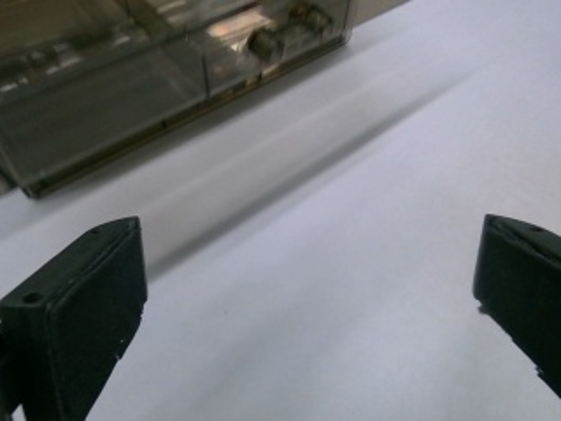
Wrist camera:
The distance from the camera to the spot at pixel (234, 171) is 215 mm.
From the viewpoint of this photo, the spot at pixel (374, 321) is 169 mm away.
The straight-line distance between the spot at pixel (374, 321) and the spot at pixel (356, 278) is 22 mm.
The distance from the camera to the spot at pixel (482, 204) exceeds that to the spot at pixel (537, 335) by 128 mm.
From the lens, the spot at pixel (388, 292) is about 177 mm away.
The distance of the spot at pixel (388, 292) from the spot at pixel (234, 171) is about 104 mm.
